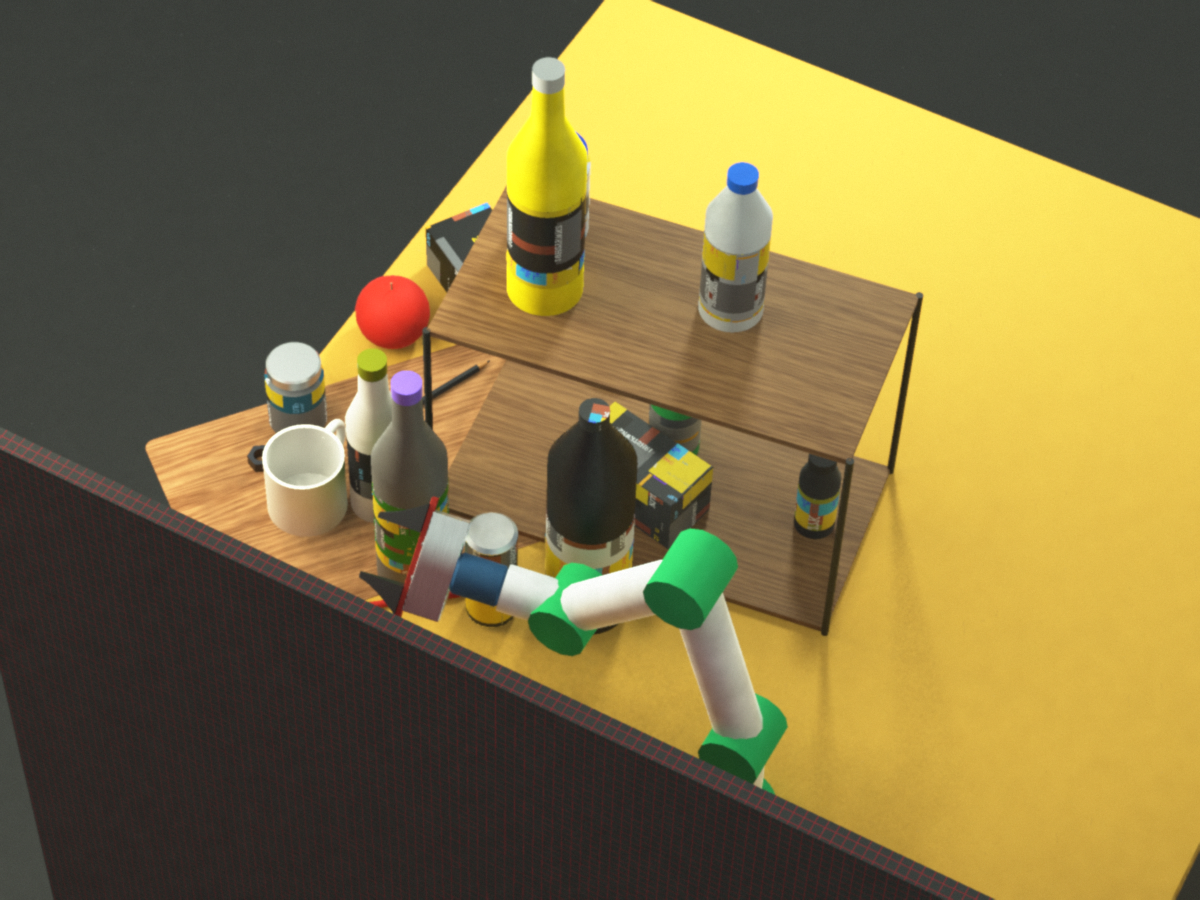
Is the jar at (x=295, y=387) less than 2m from the camera? (Y/N)
Answer:
N
Say which is nearer to the lens: the bottle at (x=405, y=475) or pixel (x=414, y=157).
Answer:
The bottle at (x=405, y=475)
What's the distance from my viewpoint to pixel (x=714, y=573)?
Answer:
2.66m
